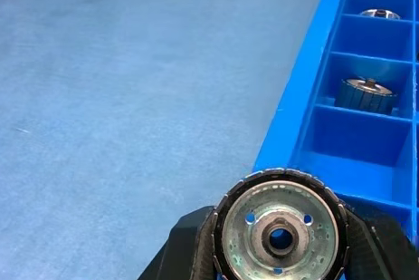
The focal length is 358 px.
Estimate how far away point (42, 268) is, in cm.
16.8
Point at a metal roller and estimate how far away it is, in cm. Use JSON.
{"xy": [281, 237], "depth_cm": 9.2}
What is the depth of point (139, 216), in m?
0.193
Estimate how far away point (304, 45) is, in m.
0.184
